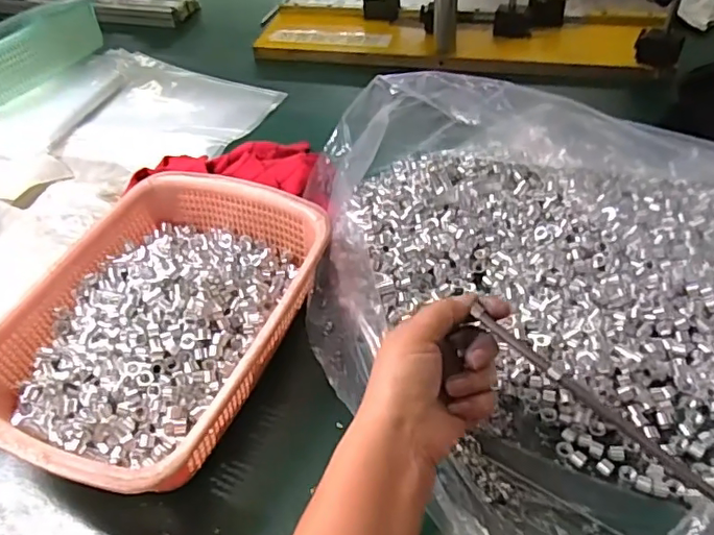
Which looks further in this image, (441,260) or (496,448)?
(441,260)

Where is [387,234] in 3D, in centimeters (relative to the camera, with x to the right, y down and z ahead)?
(3.0, -3.3, 57.0)

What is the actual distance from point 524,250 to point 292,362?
0.245 m

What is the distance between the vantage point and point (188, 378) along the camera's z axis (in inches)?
17.57

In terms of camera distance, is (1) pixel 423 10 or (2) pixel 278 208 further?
(1) pixel 423 10

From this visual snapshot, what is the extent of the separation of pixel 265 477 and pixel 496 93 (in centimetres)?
36.0

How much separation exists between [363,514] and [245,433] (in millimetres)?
157

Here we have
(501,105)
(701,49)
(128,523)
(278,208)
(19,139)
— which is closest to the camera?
(128,523)

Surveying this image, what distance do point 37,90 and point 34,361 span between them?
0.516 metres

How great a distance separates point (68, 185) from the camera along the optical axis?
0.645 meters

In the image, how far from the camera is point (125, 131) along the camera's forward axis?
2.547ft

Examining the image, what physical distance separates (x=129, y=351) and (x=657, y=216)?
0.475 meters

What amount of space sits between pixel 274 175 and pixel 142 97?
1.099 ft

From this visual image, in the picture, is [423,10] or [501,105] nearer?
[501,105]

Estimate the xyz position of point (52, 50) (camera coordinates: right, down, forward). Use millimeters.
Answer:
(-443, -316, 816)

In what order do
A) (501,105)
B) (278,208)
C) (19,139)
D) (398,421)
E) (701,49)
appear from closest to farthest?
1. (398,421)
2. (501,105)
3. (278,208)
4. (19,139)
5. (701,49)

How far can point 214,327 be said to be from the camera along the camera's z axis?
1.557ft

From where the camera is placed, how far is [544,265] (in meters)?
0.541

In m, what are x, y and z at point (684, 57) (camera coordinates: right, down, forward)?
(0.458, -0.295, 0.837)

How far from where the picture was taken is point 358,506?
1.084ft

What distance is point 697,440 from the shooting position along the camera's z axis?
1.400ft

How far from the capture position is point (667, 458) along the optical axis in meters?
0.368

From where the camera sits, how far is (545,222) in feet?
1.871
